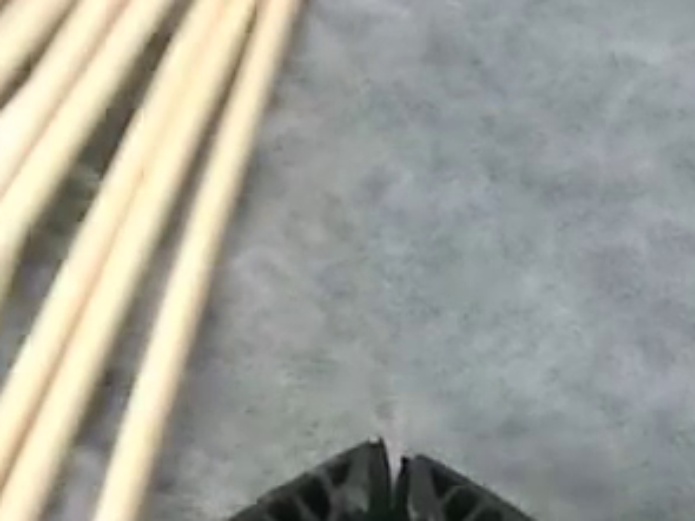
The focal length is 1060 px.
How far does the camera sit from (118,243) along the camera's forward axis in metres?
0.196

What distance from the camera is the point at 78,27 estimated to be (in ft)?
0.706

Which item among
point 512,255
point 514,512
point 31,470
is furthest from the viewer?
point 512,255

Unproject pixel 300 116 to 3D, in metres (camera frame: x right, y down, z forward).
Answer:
(-0.009, -0.028, 0.211)

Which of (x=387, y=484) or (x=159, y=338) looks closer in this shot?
(x=387, y=484)

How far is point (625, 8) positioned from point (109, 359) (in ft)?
0.419

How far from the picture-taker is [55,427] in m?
0.181

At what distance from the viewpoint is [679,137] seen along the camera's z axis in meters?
0.209

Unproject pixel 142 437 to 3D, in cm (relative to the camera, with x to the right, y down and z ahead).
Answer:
(-3.4, 3.0, 18.1)

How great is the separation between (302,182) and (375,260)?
0.021 metres

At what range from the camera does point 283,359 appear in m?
0.189

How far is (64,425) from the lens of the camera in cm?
18.2

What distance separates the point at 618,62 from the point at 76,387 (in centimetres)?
12.4

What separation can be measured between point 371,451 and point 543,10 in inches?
5.14

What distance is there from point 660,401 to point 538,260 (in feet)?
0.114

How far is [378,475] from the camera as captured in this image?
124 millimetres

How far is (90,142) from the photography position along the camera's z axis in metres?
0.208

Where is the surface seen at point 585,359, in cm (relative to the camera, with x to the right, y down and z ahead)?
(4.3, 1.8, 18.9)

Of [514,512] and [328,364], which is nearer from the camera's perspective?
[514,512]

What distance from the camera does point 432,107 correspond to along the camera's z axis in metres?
0.212

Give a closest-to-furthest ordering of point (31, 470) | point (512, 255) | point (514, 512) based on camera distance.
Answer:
point (514, 512)
point (31, 470)
point (512, 255)

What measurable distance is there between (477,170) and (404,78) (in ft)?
0.083
